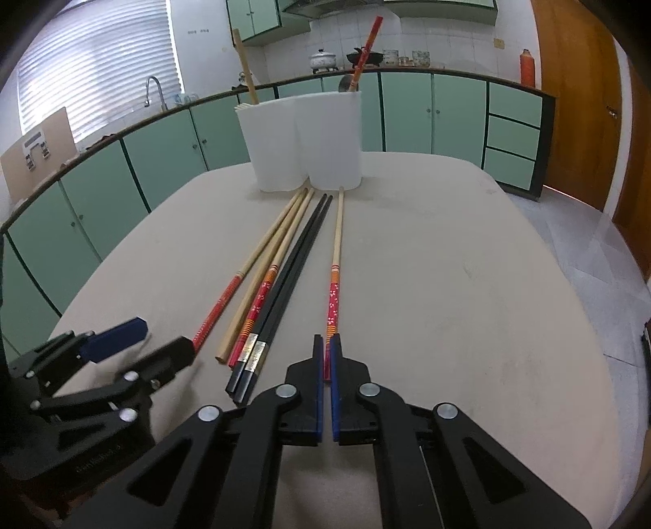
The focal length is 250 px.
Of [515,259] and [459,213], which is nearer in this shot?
[515,259]

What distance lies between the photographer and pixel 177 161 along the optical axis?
4.152 feet

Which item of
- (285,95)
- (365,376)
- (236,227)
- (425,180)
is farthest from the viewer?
(285,95)

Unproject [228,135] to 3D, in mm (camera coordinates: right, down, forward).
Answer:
(-713, -1034, 1520)

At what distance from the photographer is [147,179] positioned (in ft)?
3.76

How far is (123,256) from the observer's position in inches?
10.60

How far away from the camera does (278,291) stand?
17.5 cm

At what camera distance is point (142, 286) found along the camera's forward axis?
0.691ft

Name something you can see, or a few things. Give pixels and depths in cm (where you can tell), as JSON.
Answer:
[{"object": "red chopstick", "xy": [366, 49]}, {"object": "wooden stick", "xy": [245, 66]}, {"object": "holder", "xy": [303, 138], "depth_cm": 26.3}]

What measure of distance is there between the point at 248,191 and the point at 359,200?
174 mm

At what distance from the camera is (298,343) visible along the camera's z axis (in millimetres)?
145

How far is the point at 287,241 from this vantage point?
0.721ft

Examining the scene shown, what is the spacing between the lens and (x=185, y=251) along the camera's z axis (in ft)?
0.80

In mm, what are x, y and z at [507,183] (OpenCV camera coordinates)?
(1254, -646, 1299)

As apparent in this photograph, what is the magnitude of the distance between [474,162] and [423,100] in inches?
21.36

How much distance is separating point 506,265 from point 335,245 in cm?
14.7

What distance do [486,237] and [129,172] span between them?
5.382 feet
